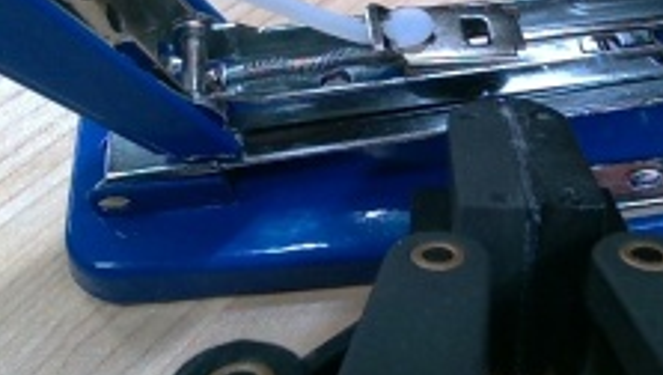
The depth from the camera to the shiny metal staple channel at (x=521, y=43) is 0.099 metres.
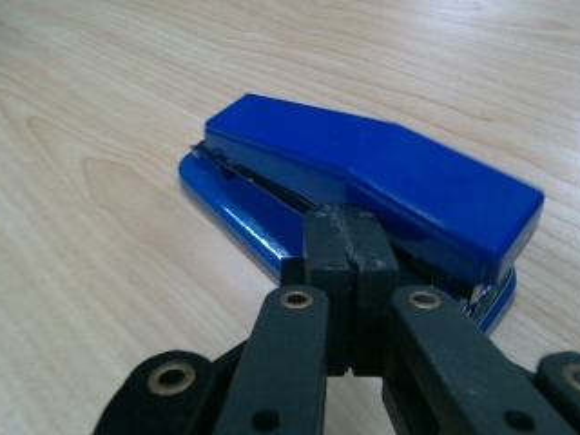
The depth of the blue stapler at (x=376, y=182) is 0.094 metres.
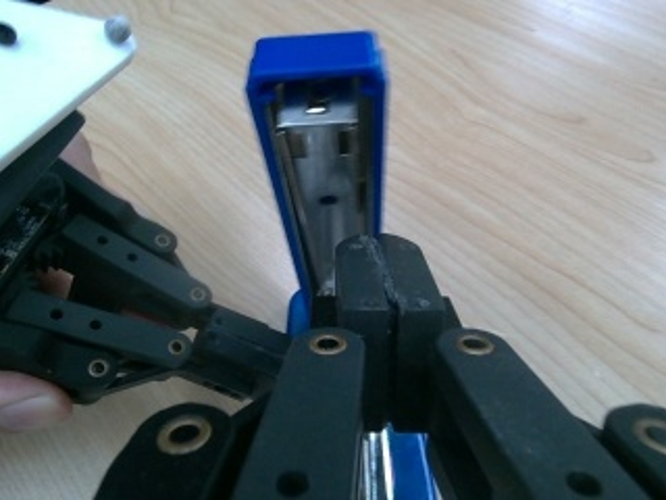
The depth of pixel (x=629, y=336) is 0.186 metres.
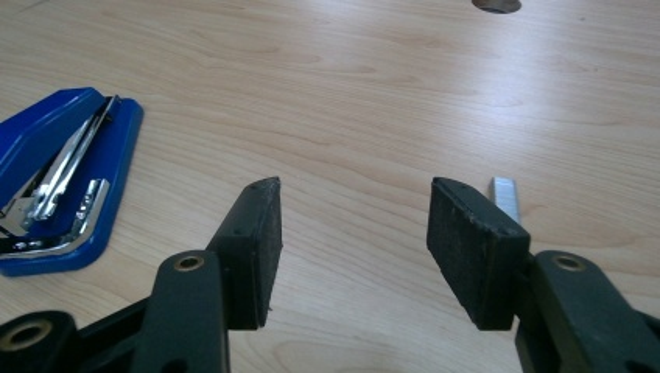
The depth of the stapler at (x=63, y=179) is 0.190 metres.
